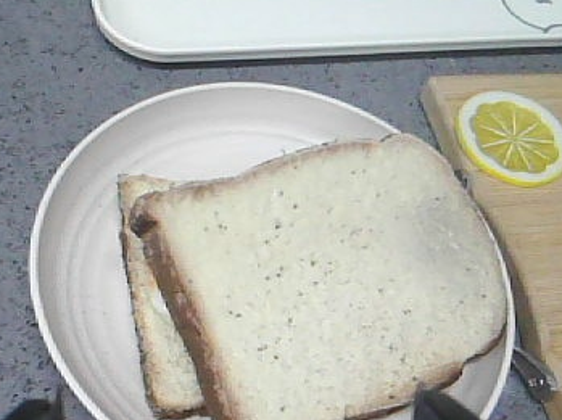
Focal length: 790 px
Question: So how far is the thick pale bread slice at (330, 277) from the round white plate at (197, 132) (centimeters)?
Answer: 11.1

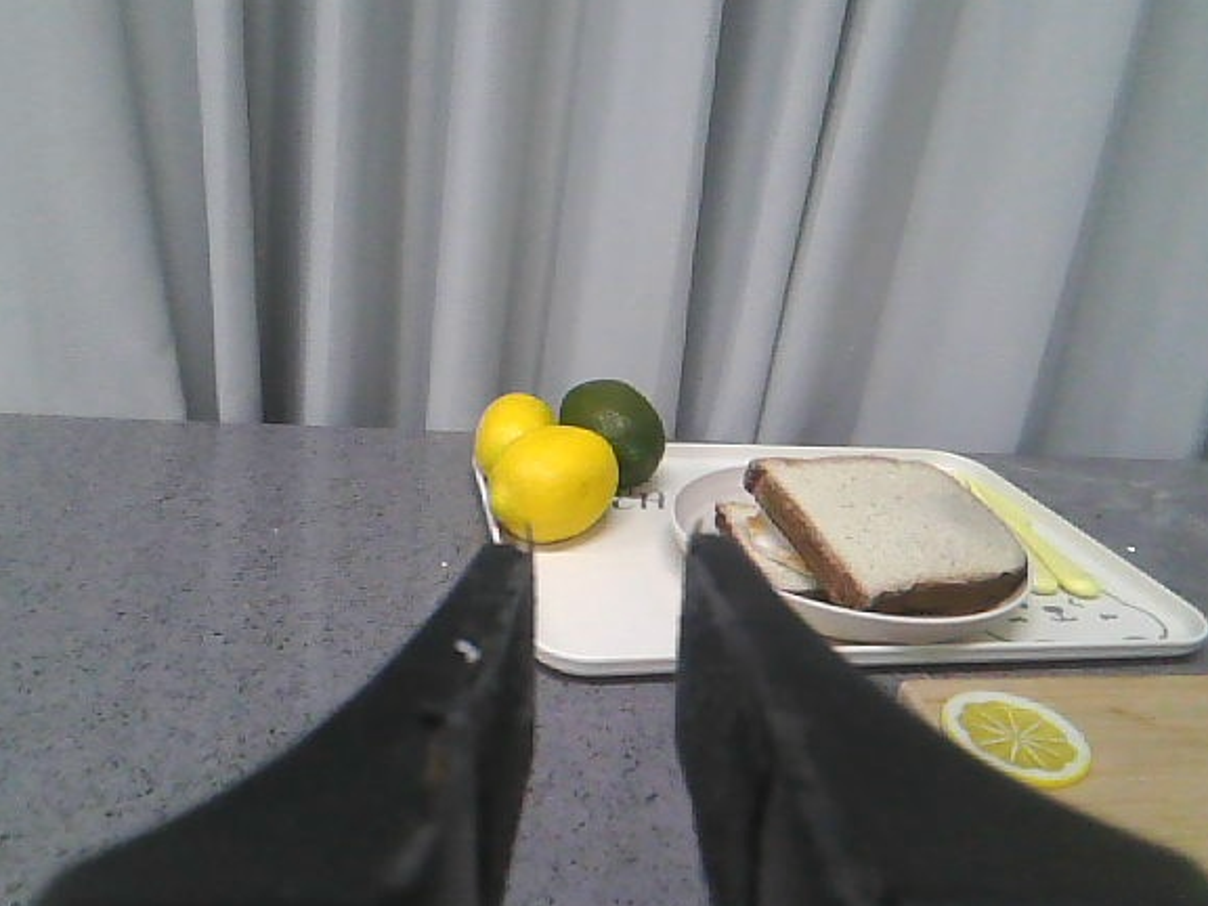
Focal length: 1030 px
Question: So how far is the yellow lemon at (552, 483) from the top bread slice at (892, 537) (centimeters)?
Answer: 18.3

